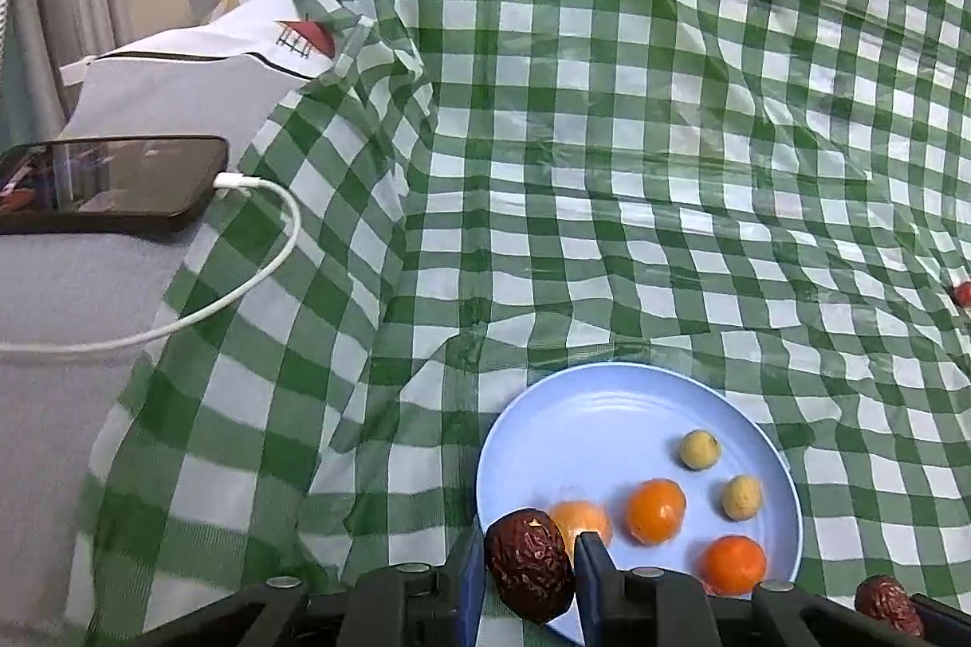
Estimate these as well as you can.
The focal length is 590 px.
Q1. To reach where the light blue plate at (596, 430) sits, must the black smartphone move closer to the camera or farther from the camera?
A1. Farther.

Q2. For the black smartphone to end up at the small orange fruit at (654, 513), does it shift right or left?
A2. Right.

Q3. Does the black smartphone appear to the left or to the right of the light blue plate at (596, 430) in the frame?
A3. Left.

